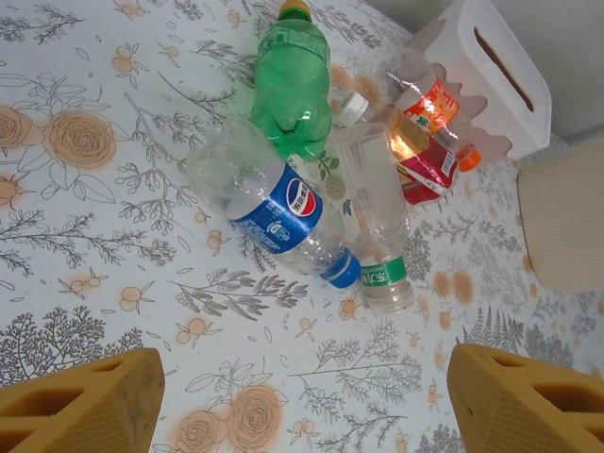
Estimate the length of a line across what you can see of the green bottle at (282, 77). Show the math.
Real size ~ 5.8 cm
Endpoints: (255, 74), (329, 83)
Size in pixels = sqrt((329 - 255)**2 + (83 - 74)**2) = 75 px
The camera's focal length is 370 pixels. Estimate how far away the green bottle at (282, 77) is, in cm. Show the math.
Distance = focal length * real size / size in pixels = 370 * 5.8 / 75 = 28.6 cm
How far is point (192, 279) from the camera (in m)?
0.258
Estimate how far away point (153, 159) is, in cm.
26.0
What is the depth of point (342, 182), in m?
0.300
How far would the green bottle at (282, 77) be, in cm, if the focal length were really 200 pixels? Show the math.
Distance = focal length * real size / size in pixels = 200 * 5.8 / 75 = 15.5 cm
